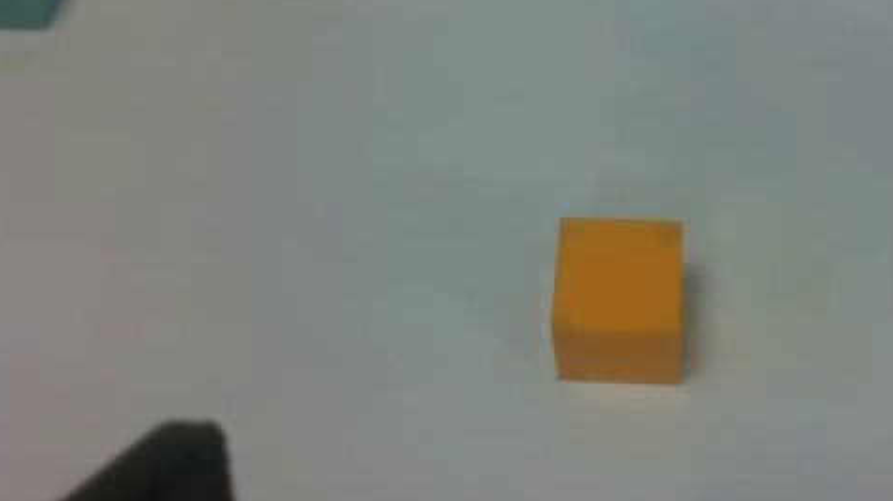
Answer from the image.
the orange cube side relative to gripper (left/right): right
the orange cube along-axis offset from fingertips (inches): 8.4
